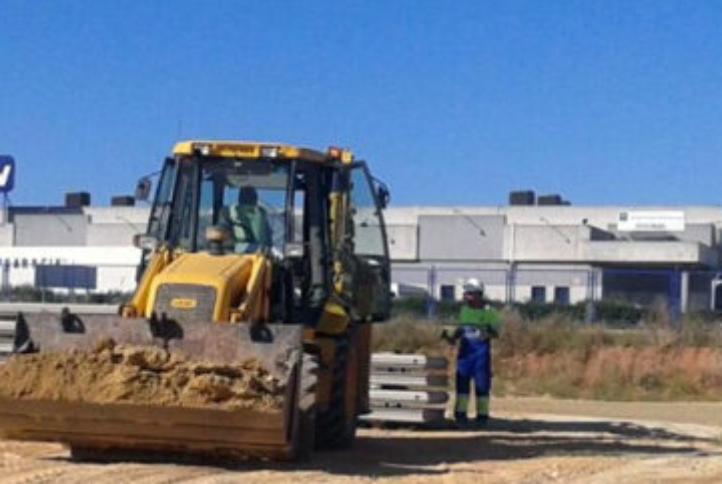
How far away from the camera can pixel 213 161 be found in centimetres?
1519

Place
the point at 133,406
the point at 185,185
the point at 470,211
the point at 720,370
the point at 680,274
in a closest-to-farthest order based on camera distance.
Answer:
1. the point at 133,406
2. the point at 185,185
3. the point at 720,370
4. the point at 680,274
5. the point at 470,211

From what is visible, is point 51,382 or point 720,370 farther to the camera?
point 720,370

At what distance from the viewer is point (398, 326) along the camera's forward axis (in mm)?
32915

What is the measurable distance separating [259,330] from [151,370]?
1.00 meters

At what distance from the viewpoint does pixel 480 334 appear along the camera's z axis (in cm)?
1936

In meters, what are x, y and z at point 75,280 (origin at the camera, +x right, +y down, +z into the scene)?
(-8.67, 1.16, 46.39)

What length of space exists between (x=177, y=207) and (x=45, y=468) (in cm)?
314

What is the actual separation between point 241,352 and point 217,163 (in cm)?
264

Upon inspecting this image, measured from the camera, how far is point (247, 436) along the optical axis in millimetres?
12884

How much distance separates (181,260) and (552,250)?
4383 cm

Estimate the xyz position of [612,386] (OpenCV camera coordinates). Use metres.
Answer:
(5.06, 2.91, 30.86)

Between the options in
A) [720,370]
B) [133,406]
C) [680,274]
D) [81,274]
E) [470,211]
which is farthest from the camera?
[470,211]

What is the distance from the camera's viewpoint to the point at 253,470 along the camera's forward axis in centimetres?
1338

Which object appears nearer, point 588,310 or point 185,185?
point 185,185

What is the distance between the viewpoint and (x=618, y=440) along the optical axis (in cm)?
1855

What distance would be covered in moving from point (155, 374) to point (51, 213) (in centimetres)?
4819

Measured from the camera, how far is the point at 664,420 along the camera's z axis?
23541 mm

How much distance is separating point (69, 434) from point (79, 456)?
0.89 metres

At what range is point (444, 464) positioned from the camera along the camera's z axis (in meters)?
14.7

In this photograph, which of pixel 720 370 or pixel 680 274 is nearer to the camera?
pixel 720 370

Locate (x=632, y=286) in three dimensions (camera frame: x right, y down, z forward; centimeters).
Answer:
(676, 110, 3831)

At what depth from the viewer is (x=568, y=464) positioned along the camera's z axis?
47.8ft
